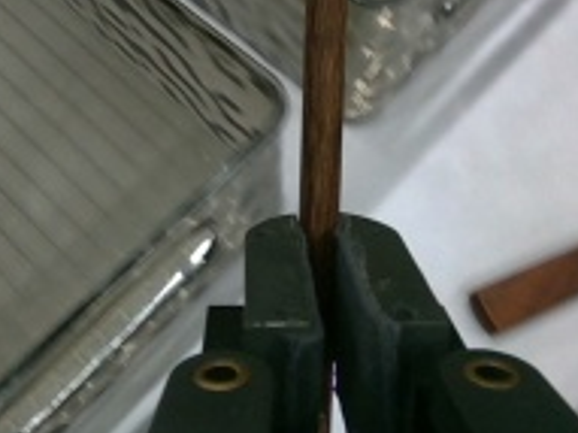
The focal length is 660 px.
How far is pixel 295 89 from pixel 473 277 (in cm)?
9.5

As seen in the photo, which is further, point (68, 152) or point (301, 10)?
point (68, 152)

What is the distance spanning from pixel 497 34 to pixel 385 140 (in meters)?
0.062

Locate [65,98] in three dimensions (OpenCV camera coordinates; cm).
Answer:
(-8.6, -4.5, 25.0)

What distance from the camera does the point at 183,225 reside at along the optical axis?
16.1 cm

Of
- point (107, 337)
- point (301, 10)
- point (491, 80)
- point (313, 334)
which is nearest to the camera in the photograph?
point (313, 334)

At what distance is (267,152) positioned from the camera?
0.174 metres

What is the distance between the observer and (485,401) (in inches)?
2.56

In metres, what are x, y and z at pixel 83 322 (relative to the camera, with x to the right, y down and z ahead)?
(-0.049, 0.025, 0.153)

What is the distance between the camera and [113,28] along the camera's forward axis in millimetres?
235

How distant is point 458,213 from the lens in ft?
0.772

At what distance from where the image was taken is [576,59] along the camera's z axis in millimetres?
253

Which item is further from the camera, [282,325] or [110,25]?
[110,25]

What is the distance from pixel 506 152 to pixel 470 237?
0.035m

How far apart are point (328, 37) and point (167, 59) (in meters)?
0.142

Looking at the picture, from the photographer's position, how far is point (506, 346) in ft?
0.726

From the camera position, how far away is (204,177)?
0.239m

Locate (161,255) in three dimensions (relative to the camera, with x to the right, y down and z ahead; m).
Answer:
(-0.032, 0.010, 0.164)

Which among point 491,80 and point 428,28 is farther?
point 491,80

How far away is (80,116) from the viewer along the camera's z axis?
0.812ft

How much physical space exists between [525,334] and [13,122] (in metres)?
0.201

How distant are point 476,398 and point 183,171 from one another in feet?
0.614

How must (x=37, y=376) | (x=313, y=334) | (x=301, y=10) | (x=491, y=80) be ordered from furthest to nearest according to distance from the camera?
1. (x=491, y=80)
2. (x=301, y=10)
3. (x=37, y=376)
4. (x=313, y=334)
